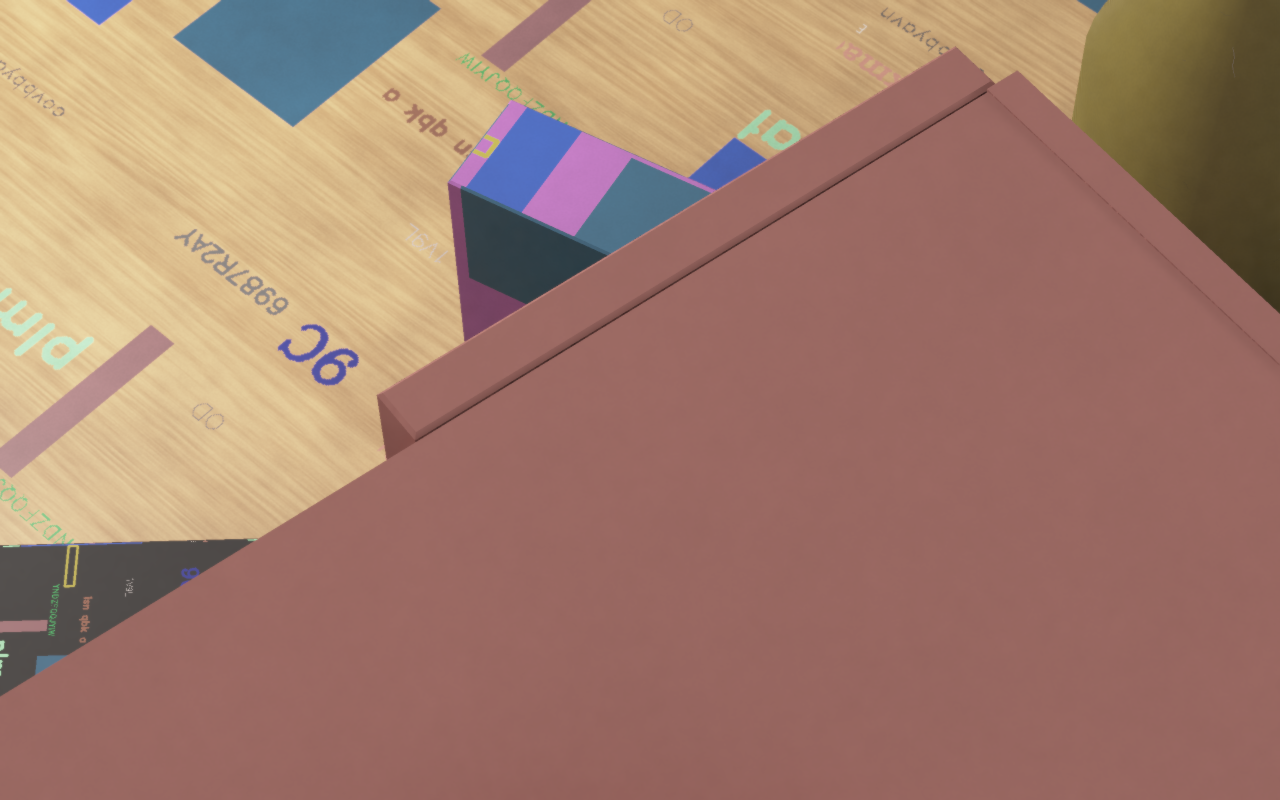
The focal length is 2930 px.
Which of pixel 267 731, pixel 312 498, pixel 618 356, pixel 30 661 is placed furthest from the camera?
pixel 312 498

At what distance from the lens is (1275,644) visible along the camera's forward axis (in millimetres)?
564

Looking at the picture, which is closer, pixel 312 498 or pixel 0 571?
pixel 0 571

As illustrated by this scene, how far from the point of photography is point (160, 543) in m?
0.999

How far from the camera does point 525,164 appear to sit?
93.2 centimetres

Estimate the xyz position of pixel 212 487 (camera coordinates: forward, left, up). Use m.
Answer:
(1.084, 0.158, -0.032)

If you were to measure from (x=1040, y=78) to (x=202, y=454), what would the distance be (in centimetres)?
37.1

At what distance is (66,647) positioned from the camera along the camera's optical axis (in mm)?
977

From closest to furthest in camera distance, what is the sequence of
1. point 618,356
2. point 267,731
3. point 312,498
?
point 267,731
point 618,356
point 312,498

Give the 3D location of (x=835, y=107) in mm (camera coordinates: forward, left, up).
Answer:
(1182, -79, 118)

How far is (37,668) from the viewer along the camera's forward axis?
97.2 cm

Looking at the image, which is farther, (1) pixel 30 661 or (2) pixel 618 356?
(1) pixel 30 661

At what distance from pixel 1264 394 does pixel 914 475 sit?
0.075 meters

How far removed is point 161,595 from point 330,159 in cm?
24.7

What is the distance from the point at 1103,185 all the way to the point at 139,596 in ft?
1.520

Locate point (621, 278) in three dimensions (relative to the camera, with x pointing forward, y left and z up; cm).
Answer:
(61.4, 0.4, 2.5)

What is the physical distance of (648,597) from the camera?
1.874 feet

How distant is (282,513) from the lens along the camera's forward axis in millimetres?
1077

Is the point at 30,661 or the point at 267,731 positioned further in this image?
the point at 30,661

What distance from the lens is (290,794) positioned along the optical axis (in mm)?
548

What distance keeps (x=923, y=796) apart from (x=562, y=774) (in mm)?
68

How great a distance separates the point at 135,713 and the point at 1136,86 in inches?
16.58

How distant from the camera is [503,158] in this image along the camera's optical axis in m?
0.934
